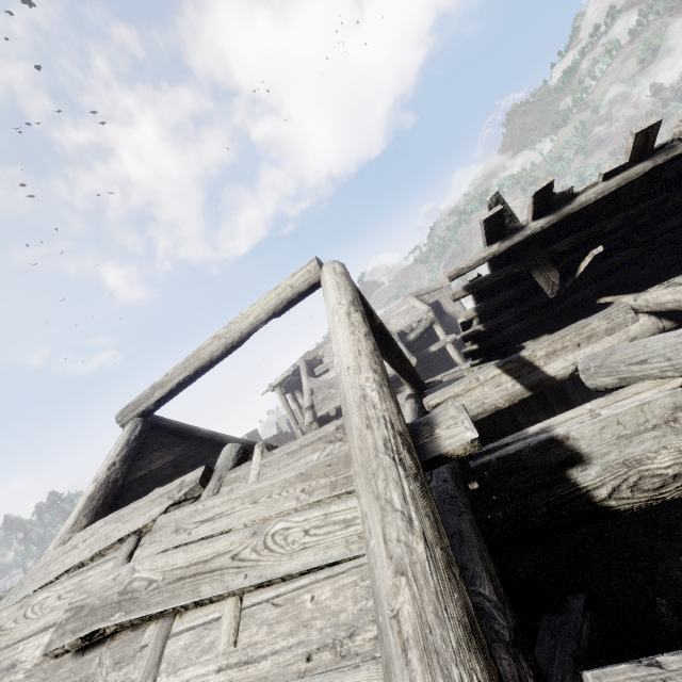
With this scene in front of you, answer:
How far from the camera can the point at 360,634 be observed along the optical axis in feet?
5.63

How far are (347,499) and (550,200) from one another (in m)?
5.76

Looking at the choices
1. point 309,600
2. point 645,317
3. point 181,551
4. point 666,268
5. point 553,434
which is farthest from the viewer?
point 666,268

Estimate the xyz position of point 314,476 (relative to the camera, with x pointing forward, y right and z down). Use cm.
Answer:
(273, -21, 109)

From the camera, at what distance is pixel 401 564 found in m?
1.55

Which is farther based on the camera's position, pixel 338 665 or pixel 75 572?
pixel 75 572

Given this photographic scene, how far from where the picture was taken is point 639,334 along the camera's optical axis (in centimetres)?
644

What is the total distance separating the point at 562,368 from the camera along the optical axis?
666cm

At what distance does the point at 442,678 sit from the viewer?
1.21 metres

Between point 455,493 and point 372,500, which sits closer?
point 372,500

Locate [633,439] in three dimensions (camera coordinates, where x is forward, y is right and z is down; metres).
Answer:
(2.99, 2.56, 0.86)

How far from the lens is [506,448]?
331cm

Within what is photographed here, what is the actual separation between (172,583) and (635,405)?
3.99 m

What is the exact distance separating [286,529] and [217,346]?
13.6 feet

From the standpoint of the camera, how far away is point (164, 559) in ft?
8.57

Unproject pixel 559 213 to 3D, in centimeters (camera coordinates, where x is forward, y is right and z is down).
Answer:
(564, 362, -210)

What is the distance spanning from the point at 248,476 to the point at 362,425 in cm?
155

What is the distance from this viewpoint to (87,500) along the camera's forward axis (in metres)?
4.92

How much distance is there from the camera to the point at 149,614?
2.29 meters

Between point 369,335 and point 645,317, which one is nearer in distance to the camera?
point 369,335

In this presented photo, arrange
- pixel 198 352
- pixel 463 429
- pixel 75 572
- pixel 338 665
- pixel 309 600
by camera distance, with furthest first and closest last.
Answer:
pixel 198 352
pixel 75 572
pixel 463 429
pixel 309 600
pixel 338 665

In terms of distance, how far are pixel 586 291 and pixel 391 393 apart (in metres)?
7.44

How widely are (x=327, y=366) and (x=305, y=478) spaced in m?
14.7
